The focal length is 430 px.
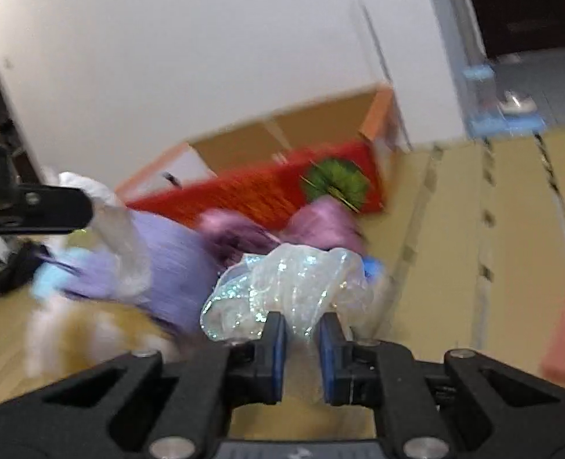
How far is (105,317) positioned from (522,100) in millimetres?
1837

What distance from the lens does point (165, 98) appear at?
2.007m

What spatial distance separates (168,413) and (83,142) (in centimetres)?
278.8

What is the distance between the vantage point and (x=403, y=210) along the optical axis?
1.202 feet

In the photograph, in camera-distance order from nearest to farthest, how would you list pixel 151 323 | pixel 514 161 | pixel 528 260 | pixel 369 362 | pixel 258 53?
pixel 369 362 < pixel 151 323 < pixel 528 260 < pixel 514 161 < pixel 258 53

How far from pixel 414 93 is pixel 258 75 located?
65.2cm

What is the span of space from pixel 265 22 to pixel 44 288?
1.462m

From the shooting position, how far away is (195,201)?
1.405 ft

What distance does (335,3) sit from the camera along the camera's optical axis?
4.700 feet

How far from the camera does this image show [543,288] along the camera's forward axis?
0.218m

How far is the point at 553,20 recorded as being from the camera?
9.125ft

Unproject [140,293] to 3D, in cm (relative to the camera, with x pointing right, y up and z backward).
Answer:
(-7.6, -3.4, -22.2)

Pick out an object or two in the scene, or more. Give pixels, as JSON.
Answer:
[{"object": "iridescent plastic bag", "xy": [294, 283]}]

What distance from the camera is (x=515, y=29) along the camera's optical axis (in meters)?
2.993

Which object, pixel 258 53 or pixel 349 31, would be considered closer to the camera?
pixel 349 31

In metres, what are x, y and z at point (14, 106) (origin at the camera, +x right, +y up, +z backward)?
(-2.035, 0.910, -2.715)

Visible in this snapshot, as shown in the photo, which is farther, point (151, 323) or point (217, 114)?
point (217, 114)

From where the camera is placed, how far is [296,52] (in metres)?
1.600
